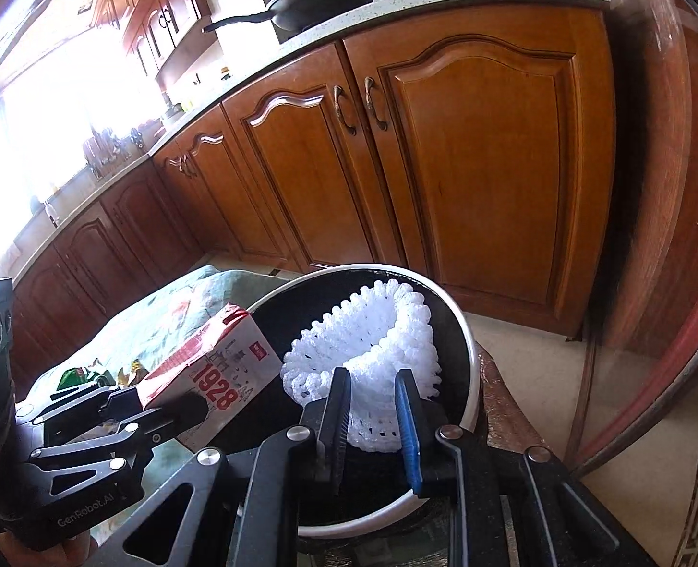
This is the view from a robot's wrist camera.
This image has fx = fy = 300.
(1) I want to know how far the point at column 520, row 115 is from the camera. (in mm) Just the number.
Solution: 353
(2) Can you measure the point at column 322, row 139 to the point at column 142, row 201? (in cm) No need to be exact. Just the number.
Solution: 121
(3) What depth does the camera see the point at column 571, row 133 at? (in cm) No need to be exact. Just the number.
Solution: 32
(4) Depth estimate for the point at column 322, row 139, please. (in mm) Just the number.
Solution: 610
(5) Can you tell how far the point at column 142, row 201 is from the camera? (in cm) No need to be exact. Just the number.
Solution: 124
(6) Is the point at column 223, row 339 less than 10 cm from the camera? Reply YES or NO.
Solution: NO
